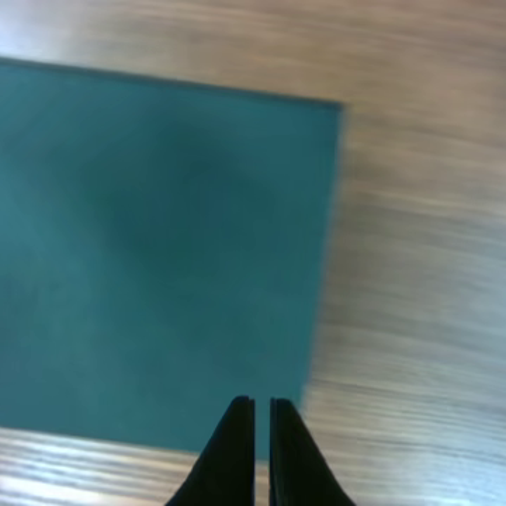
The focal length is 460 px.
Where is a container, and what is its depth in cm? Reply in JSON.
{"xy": [111, 241], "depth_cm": 22.0}
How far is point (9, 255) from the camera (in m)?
0.220
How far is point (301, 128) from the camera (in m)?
0.218
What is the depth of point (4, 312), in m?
0.221
